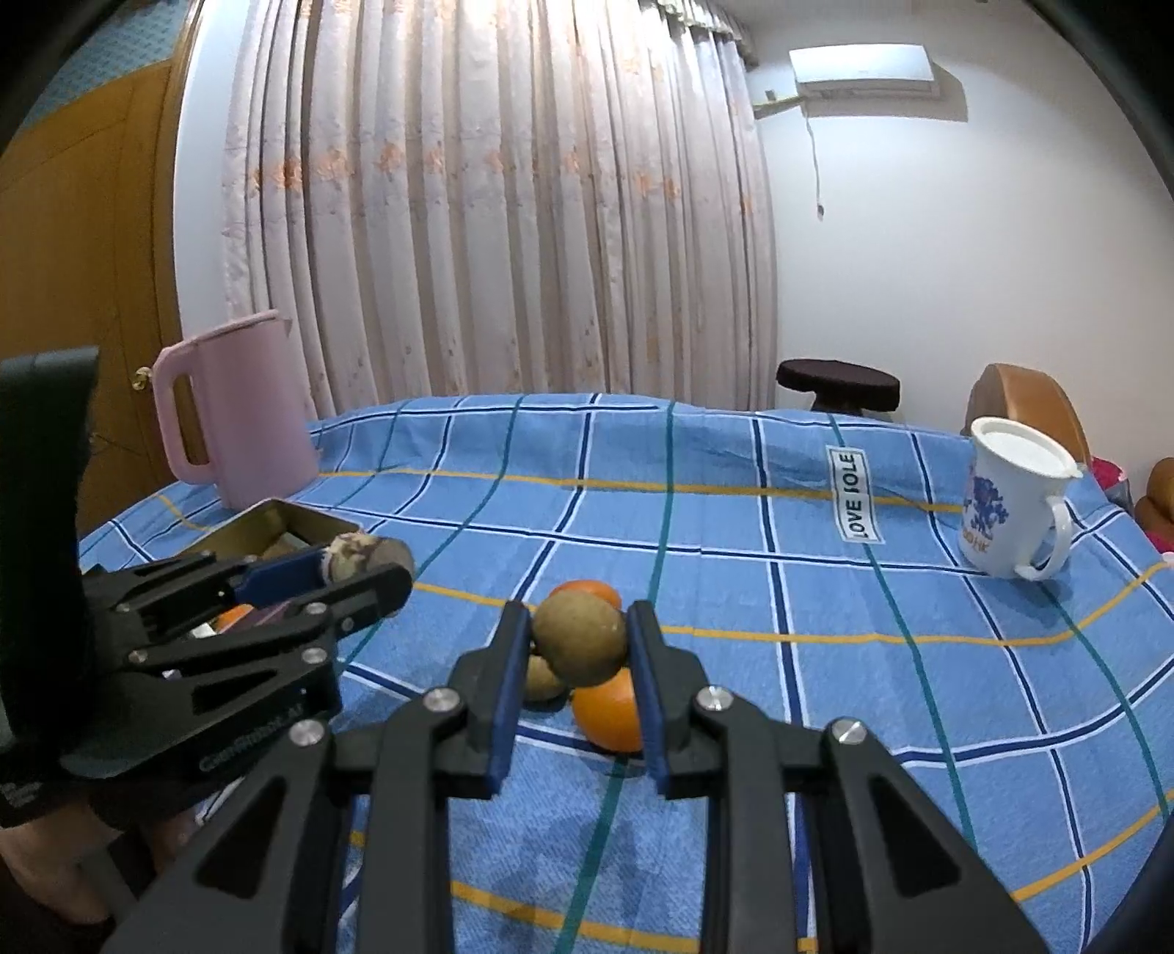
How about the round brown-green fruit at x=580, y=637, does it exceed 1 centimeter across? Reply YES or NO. YES
